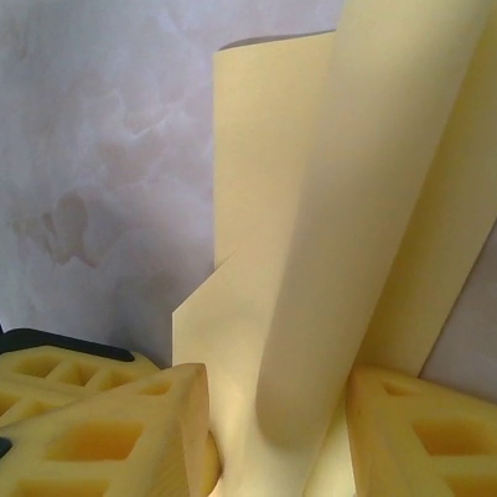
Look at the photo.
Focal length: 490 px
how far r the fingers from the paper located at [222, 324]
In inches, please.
1.3
